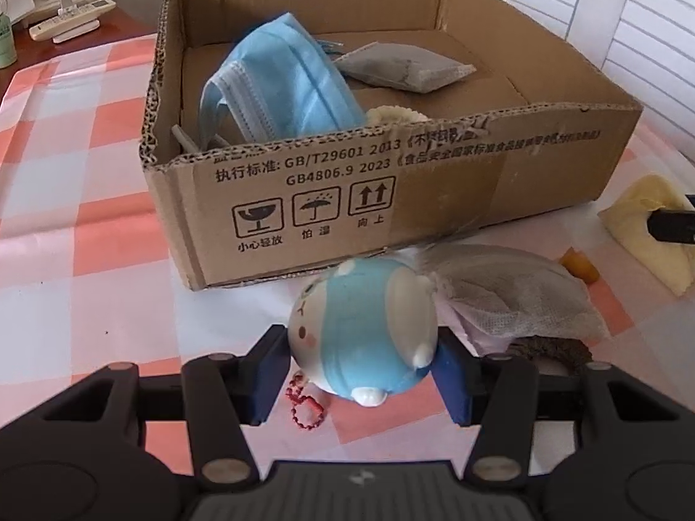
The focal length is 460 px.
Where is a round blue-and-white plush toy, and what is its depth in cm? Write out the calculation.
Location: (365, 323)
Edges: (296, 301), (434, 354)
Apparent size = sqrt((434 - 296)^2 + (354 - 301)^2) = 148 px
Real size: about 4.3 cm
Depth = focal length * real size / apparent size = 460 * 4.3 / 148 = 13.4 cm
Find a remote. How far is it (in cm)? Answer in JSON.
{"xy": [43, 31], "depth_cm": 48.2}
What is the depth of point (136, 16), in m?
0.830
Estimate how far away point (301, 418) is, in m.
0.173
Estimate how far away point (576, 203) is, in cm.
26.0
